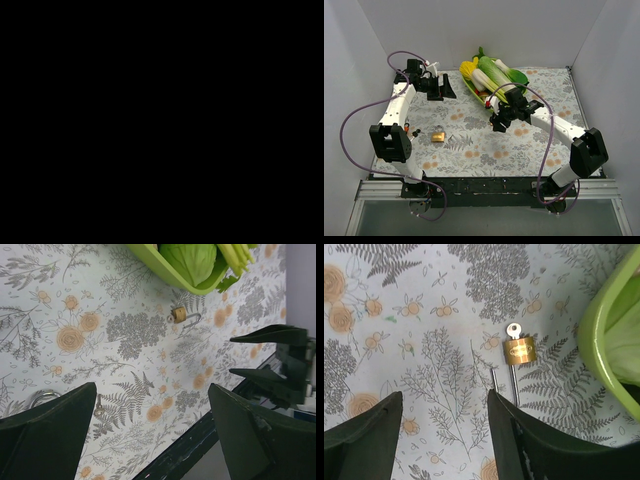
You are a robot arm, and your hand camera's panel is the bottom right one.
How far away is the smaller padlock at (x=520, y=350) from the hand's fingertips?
about 0.13 meters

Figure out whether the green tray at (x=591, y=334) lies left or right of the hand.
right

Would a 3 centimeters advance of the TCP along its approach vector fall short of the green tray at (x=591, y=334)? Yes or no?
yes

